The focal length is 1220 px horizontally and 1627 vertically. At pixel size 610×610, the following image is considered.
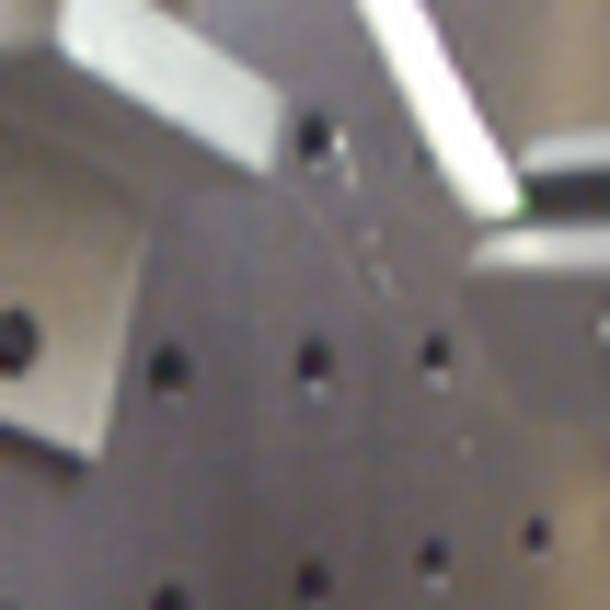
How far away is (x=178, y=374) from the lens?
6.51 inches

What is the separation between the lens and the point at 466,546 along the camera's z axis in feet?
0.641

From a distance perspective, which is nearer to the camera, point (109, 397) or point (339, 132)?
point (109, 397)

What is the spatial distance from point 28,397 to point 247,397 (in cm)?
3.5

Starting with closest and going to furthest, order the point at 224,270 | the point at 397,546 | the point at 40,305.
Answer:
the point at 40,305
the point at 224,270
the point at 397,546

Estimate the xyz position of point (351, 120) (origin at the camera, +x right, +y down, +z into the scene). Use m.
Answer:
(0.007, -0.021, 0.179)

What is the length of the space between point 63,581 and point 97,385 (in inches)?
0.78

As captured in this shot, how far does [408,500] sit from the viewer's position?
0.188 meters

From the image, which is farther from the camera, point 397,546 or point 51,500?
point 397,546

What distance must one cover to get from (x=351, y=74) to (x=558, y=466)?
68 millimetres

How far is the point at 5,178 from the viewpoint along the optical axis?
14.1cm

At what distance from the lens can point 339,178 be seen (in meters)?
0.178

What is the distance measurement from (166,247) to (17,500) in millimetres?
32

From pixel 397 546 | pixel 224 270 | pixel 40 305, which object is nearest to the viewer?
pixel 40 305

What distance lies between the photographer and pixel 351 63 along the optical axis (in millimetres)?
179

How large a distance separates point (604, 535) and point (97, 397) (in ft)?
0.358

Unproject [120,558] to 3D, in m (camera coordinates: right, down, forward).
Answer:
(-0.024, 0.025, 0.156)

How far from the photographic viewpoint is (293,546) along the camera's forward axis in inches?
6.83

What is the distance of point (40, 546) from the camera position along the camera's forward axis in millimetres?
149

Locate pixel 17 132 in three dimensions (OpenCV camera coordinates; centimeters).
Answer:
(-3.5, -1.6, 14.2)

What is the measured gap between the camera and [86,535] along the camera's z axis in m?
0.153

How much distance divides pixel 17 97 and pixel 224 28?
38 millimetres
